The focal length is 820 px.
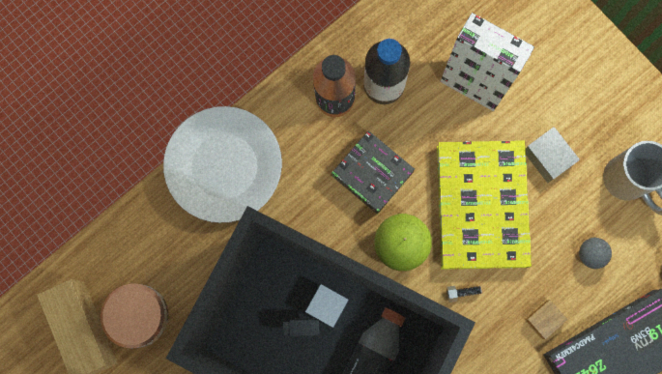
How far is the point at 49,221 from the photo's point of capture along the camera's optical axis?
1.92 meters

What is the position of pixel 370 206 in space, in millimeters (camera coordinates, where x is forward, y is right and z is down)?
(1118, 54, 26)

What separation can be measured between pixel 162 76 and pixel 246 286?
981 millimetres

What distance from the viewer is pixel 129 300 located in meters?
1.09

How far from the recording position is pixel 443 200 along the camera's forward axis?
1.11 m

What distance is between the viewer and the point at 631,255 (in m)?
1.12

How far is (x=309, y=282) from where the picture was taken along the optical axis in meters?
1.12

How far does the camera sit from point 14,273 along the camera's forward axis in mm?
1897

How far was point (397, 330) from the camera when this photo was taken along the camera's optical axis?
107.3 centimetres

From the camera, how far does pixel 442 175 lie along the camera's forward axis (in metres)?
1.12

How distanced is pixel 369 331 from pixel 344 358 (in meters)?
0.06

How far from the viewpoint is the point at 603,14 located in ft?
3.87

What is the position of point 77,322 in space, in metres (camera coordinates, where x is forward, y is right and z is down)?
(1.065, -0.328, 0.176)

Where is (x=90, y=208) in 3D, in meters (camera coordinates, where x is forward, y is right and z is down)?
(1.919, -0.561, 0.050)
